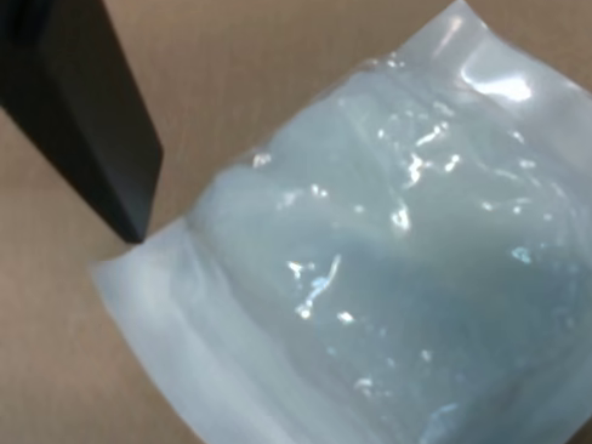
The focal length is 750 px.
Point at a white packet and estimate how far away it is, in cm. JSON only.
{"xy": [400, 301], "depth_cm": 9.6}
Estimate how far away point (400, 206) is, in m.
0.10
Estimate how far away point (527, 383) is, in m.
0.10
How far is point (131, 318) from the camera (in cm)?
12.0
